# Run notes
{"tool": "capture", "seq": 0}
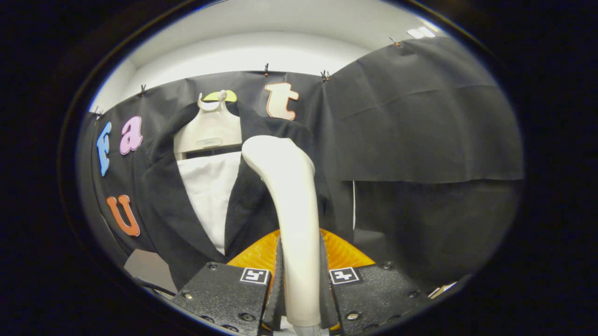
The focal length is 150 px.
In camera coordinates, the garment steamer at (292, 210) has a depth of 11.3 centimeters.
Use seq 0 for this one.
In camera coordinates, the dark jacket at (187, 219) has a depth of 15.5 centimeters.
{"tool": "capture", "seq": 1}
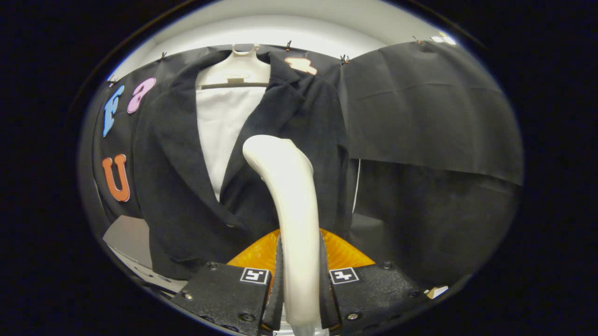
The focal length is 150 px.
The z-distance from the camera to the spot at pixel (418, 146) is 43.5 centimeters.
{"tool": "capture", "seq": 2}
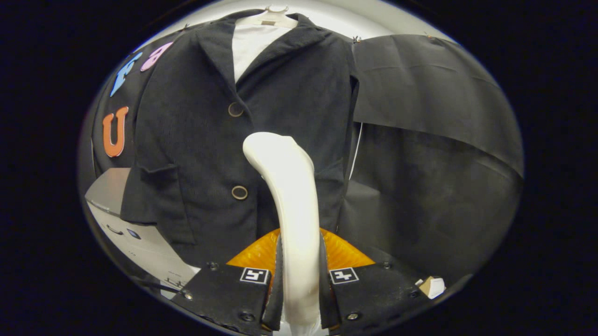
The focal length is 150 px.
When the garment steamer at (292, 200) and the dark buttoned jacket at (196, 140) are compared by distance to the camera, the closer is the garment steamer.
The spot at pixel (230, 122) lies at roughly 17.0 centimeters from the camera.
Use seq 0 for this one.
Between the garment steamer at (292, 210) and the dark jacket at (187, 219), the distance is 17.0 centimeters.
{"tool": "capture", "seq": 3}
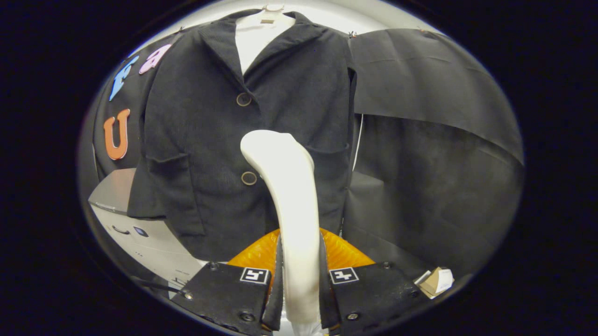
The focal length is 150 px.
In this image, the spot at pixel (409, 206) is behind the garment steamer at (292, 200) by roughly 50.8 centimeters.
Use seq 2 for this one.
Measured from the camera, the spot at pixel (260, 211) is 22.6 centimeters away.
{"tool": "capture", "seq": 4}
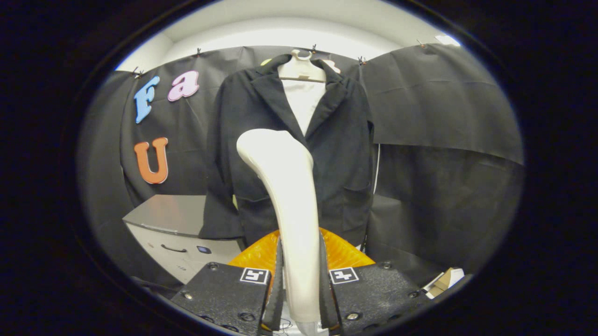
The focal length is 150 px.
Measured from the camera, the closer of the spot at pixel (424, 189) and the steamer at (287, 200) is the steamer at (287, 200).
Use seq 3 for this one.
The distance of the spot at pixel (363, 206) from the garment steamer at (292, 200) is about 93.4 centimeters.
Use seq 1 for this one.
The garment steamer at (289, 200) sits 11.6 centimeters from the camera.
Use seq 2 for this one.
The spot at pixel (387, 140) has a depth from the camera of 67.0 centimeters.
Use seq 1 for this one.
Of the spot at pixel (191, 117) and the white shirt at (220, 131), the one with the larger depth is the white shirt at (220, 131).
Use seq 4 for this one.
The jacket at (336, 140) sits 35.8 centimeters from the camera.
